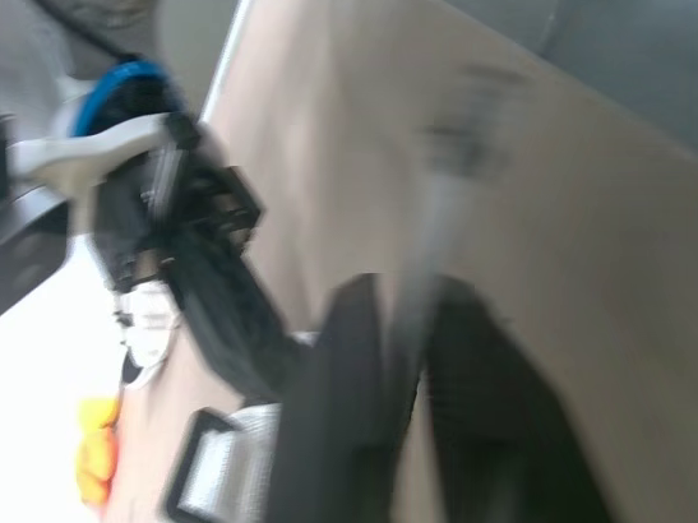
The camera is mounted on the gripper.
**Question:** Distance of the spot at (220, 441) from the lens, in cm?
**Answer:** Roughly 13.7 centimeters.

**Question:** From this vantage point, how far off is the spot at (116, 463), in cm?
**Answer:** 69.2 centimeters, roughly.

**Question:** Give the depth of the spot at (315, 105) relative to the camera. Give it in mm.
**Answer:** The depth is 291 millimeters.

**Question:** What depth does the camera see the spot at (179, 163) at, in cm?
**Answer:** Roughly 16.7 centimeters.

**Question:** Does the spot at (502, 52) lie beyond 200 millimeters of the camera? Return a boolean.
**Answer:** False

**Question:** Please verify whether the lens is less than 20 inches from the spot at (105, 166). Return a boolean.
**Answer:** True

